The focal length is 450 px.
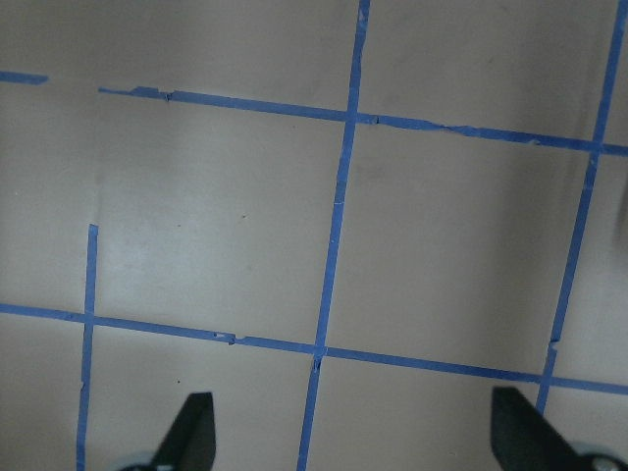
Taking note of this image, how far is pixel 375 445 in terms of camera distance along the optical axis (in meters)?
0.489

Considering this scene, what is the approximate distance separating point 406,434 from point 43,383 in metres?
0.397

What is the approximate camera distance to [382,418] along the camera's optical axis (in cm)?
48.4

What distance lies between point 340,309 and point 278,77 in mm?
240

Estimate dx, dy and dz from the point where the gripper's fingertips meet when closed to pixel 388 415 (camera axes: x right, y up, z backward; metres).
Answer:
(0.062, -0.135, -0.324)

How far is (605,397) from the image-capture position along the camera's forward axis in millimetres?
473

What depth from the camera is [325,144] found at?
0.445 m

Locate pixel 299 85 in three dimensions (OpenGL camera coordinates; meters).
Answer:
(-0.019, 0.141, -0.438)

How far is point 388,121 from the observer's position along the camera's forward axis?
44.0 centimetres

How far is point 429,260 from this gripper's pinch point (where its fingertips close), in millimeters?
316

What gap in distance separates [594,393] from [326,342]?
285 millimetres

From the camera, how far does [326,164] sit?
44.8cm

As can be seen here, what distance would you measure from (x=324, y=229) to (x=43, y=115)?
0.301 metres

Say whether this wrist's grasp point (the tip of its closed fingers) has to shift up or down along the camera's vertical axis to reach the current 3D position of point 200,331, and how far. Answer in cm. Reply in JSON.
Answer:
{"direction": "down", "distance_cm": 4.4}

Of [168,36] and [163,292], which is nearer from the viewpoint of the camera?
[168,36]

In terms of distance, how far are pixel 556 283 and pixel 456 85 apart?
221 millimetres

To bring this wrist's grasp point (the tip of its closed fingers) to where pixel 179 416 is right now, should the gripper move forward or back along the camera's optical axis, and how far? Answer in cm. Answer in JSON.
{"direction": "back", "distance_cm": 3.1}

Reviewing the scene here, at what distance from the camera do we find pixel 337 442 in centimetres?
49.0

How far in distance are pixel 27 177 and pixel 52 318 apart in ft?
0.491

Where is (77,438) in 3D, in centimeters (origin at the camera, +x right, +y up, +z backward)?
(-26.9, -22.8, -50.0)

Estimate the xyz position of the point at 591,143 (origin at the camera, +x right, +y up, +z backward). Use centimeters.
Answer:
(26.2, 8.5, -43.6)

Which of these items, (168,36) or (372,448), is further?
(372,448)

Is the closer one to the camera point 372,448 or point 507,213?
point 507,213

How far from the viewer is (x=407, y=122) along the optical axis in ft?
1.441

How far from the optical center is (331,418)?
0.486 m
